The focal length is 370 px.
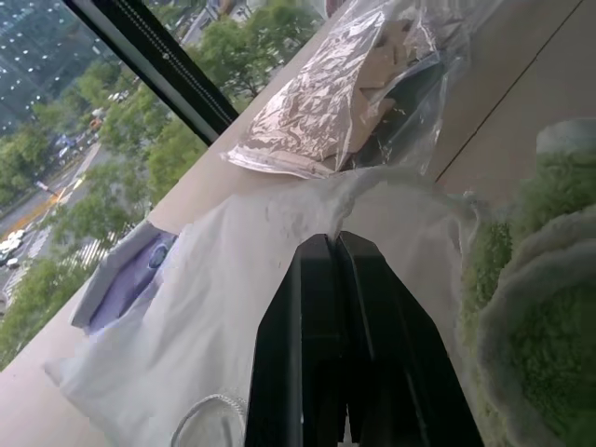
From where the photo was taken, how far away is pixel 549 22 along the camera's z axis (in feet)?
0.925

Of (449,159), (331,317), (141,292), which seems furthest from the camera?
(141,292)

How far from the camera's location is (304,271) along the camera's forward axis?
7.4 cm

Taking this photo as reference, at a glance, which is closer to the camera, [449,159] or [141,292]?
[449,159]

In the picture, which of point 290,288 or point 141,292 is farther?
point 141,292

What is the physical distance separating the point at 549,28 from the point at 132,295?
1.414 feet

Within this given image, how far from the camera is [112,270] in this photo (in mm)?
404

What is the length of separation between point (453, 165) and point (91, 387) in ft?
1.033

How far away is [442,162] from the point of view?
249mm

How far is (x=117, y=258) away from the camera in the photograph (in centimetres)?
40.4

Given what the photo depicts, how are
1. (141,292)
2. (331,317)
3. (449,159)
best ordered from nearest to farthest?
(331,317) → (449,159) → (141,292)

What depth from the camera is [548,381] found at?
3.04 inches

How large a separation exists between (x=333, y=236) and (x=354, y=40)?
1.155 feet

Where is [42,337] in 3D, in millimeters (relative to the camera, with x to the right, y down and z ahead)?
(-375, 165, 525)

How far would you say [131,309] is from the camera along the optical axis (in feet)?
1.067

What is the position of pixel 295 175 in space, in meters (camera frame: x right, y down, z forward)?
(-0.005, -0.045, 0.345)

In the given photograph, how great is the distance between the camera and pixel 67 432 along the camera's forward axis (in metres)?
0.336

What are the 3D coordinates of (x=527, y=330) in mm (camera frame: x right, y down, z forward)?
(48, 23, 78)

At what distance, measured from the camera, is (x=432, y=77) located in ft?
1.004

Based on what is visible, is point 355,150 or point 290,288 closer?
point 290,288

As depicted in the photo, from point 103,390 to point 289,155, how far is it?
25.1 cm

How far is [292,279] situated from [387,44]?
33.3 centimetres
